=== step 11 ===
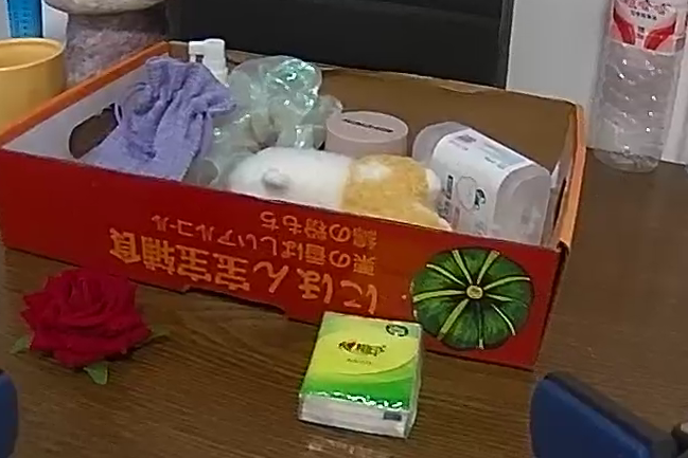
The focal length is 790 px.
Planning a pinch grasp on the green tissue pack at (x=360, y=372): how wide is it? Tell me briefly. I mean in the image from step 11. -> Something like 5.1 cm.
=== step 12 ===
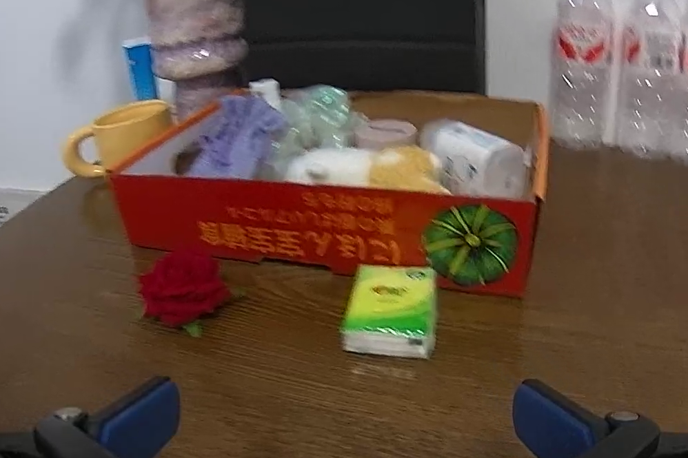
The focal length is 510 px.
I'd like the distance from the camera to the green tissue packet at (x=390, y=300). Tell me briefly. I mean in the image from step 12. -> Roughly 29.6 cm.
